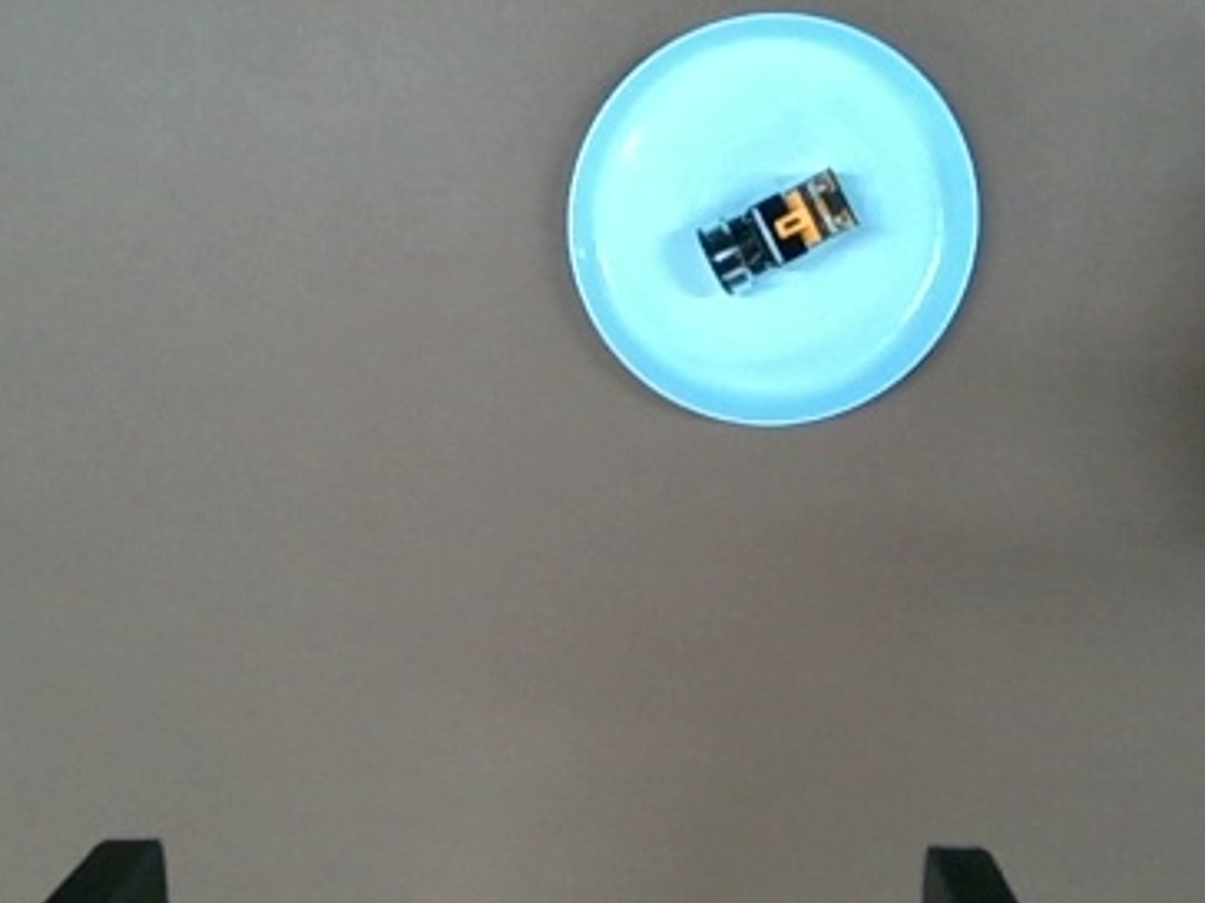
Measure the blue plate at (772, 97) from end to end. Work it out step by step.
Actual size ~ 18.6 cm
Edge pixels: (774, 14), (774, 425)
Size in the image = 425 - 14 = 411 px
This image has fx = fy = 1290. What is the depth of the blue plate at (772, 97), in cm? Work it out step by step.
Depth = focal length * actual size / size in the image = 1290 * 18.6 / 411 = 58.4 cm
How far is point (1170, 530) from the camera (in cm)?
61.8
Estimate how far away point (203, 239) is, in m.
0.62
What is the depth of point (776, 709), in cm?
64.8
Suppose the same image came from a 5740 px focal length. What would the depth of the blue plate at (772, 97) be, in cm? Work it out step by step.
Depth = focal length * actual size / size in the image = 5740 * 18.6 / 411 = 259.8 cm
